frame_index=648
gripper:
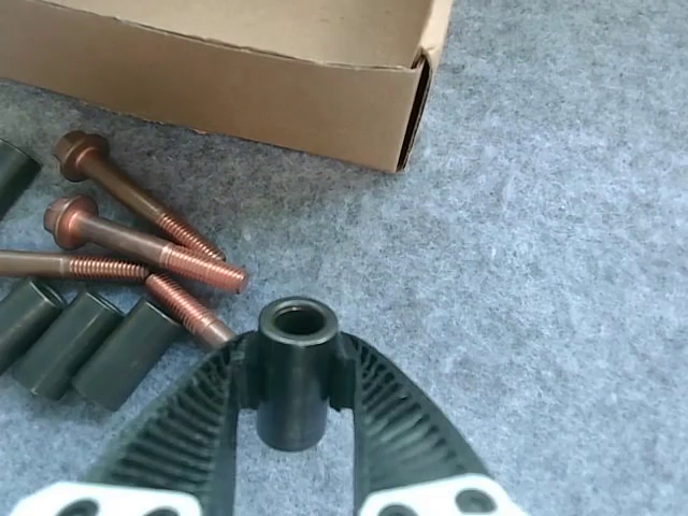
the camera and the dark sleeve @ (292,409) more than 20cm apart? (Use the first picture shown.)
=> no
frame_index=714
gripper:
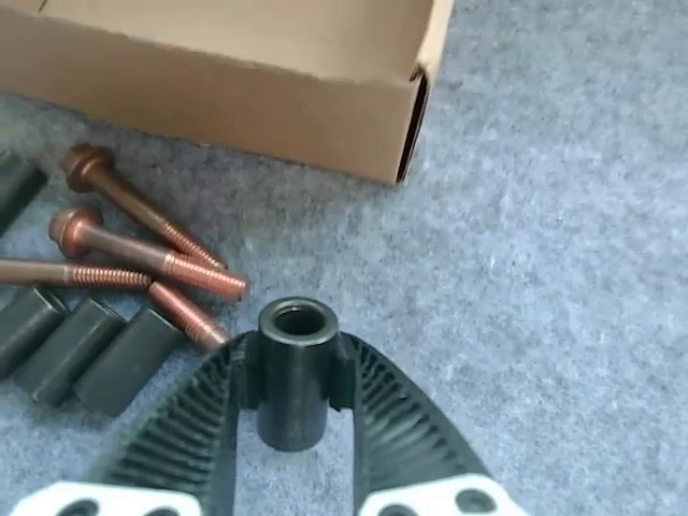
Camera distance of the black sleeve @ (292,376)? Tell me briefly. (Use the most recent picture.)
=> 11.4cm, roughly.
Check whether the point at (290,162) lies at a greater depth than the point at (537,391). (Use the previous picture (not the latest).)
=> yes
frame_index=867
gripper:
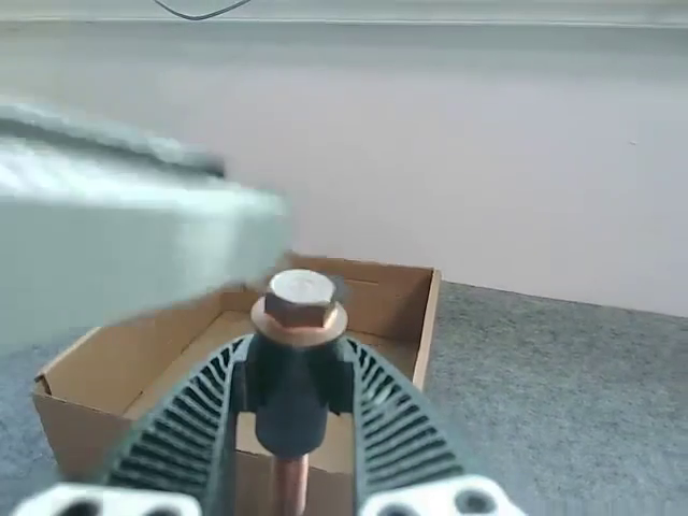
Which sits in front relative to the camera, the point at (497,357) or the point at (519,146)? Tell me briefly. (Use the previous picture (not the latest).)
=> That's the point at (497,357).
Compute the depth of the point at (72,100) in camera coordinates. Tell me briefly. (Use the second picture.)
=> Maybe 18.4cm.
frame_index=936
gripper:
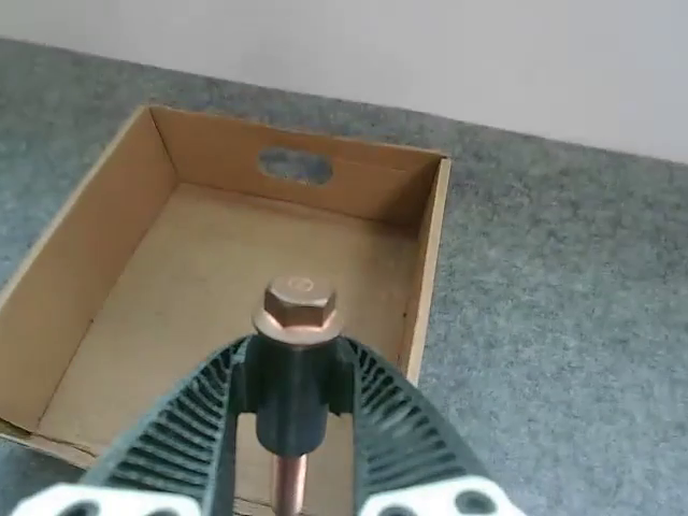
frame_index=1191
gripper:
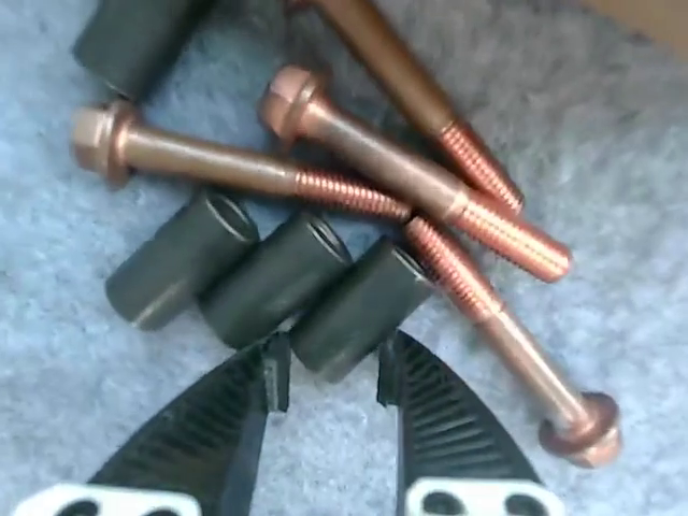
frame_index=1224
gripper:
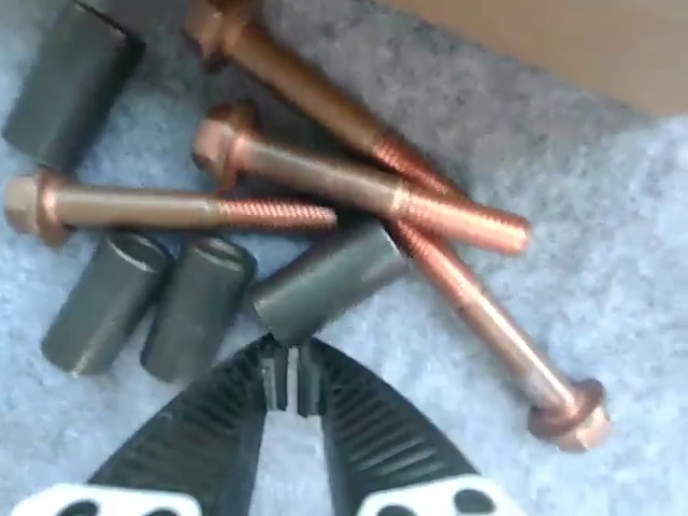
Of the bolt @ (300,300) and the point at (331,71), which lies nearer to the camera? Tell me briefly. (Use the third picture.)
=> It's the bolt @ (300,300).
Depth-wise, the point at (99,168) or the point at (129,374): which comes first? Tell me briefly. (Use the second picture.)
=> Going with the point at (129,374).
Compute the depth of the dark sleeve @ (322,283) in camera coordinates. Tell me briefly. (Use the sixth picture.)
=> It's roughly 11.4cm from the lens.
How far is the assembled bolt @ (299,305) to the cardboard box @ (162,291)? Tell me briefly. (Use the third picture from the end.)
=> About 20.9cm apart.
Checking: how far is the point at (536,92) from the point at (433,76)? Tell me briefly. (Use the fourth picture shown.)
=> My estimate is 7.2cm.
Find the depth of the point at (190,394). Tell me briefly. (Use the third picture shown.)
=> Approximately 9.7cm.
